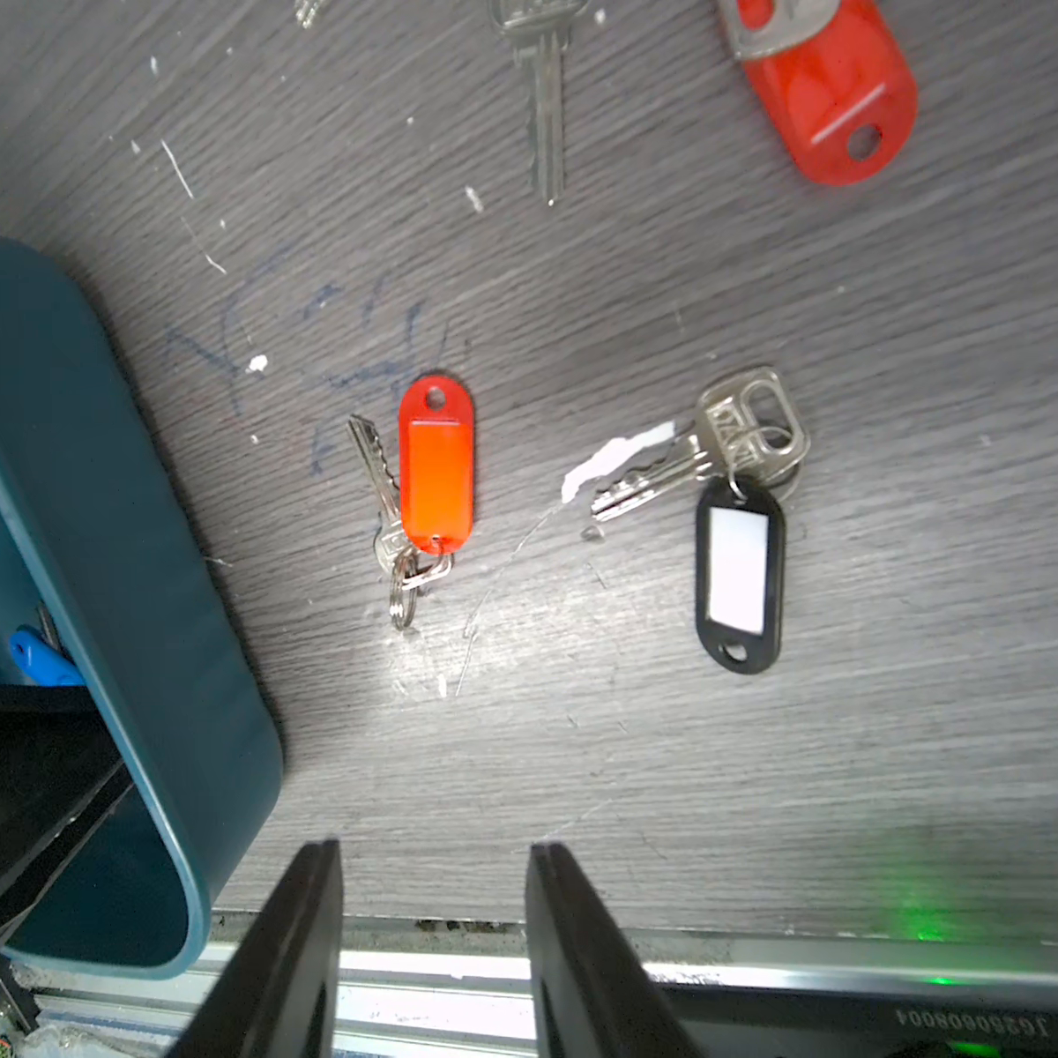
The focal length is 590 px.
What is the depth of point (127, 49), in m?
0.173
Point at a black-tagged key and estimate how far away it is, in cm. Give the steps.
Pixel: (742, 526)
Endpoints: (739, 672), (741, 476)
Apparent size = √((741 − 739)² + (672 − 476)²) = 196 px
Actual size ≈ 4.9 cm
Depth = focal length × actual size ÷ apparent size = 590 × 4.9 ÷ 196 = 14.8 cm
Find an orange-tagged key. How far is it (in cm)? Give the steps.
Pixel: (436, 413)
Endpoints: (400, 465), (473, 465)
Apparent size = 473 − 400 = 73 px
Actual size ≈ 2.2 cm
Depth = focal length × actual size ÷ apparent size = 590 × 2.2 ÷ 73 = 17.8 cm
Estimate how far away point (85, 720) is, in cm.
19.0
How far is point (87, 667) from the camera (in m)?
0.158
